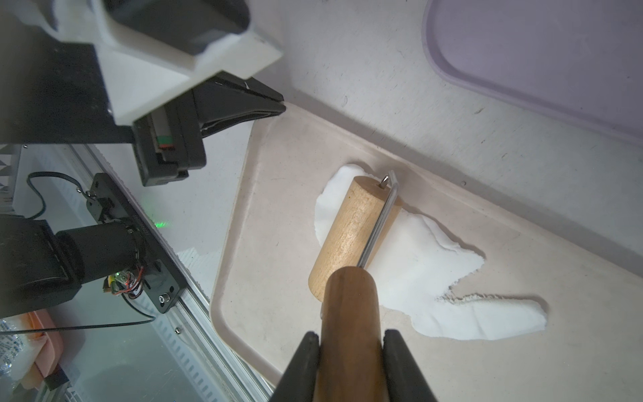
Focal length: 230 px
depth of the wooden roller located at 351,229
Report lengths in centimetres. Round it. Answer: approx. 16 cm
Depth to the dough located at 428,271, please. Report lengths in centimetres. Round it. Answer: approx. 18 cm
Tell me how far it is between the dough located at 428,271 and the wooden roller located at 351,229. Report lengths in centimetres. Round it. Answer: approx. 7 cm
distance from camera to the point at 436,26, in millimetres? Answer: approx. 147 mm
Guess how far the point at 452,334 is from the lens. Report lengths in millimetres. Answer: approx. 180 mm
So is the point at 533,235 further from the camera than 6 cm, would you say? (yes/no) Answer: yes
